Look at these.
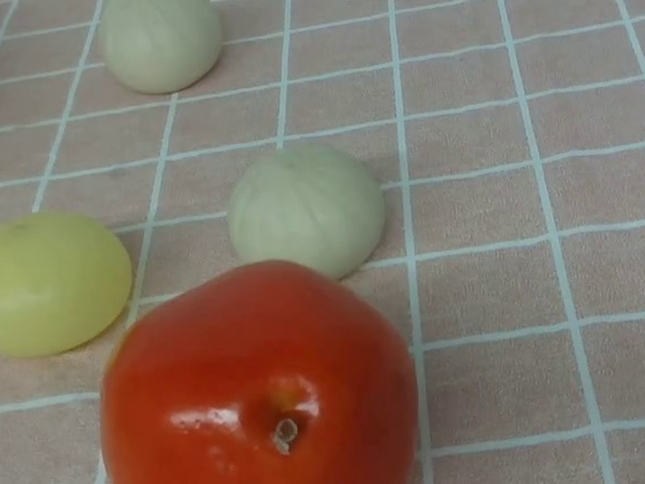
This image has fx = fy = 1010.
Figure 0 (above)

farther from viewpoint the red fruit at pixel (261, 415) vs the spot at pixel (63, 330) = The spot at pixel (63, 330).
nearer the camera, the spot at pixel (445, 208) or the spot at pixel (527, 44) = The spot at pixel (445, 208).
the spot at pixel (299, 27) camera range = 472 mm.
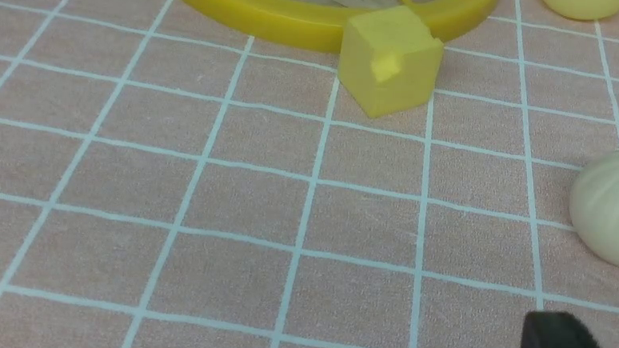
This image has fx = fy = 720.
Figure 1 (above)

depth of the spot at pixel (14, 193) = 299 mm.
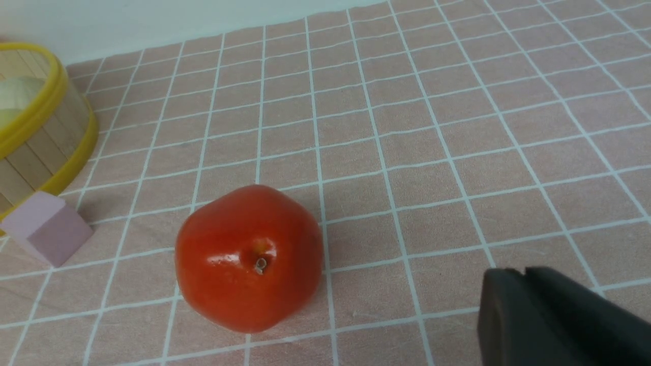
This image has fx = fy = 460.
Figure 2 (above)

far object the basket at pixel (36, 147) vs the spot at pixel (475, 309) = The basket at pixel (36, 147).
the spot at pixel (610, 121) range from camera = 338 mm.
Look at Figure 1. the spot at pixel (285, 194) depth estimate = 324 mm.
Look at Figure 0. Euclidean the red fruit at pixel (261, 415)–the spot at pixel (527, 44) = 255 mm.
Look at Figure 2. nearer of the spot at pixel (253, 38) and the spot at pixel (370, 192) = The spot at pixel (370, 192).
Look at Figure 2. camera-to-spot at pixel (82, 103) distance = 421 mm.
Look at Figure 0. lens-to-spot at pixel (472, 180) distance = 366 mm.
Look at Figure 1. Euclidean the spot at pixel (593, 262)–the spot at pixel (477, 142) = 86 mm.
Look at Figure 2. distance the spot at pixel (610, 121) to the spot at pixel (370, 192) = 183 mm.
